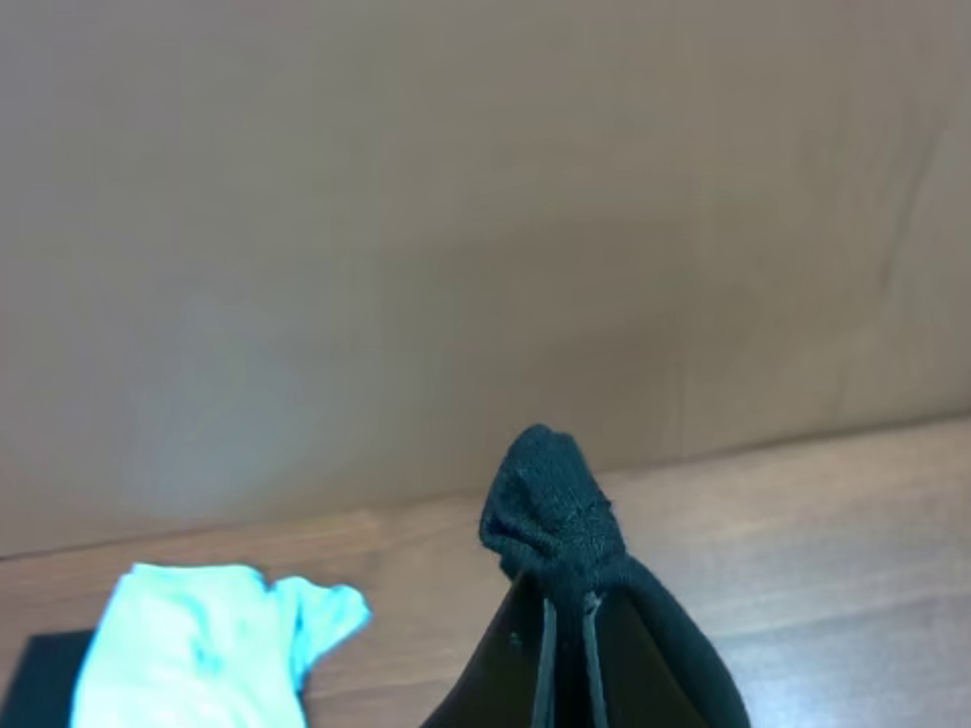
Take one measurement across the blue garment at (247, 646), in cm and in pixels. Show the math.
Actual span ≈ 20.9 cm
Edges: (92, 646), (334, 646)
Span in the image = 334 − 92 = 242 px
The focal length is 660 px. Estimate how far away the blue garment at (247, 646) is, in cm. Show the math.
Depth = focal length × actual span ÷ span in the image = 660 × 20.9 ÷ 242 = 57.0 cm
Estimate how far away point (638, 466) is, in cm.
61.9
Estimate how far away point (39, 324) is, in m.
0.38
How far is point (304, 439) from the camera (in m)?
0.52
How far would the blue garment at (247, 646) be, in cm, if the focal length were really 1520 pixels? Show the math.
Depth = focal length × actual span ÷ span in the image = 1520 × 20.9 ÷ 242 = 131.3 cm
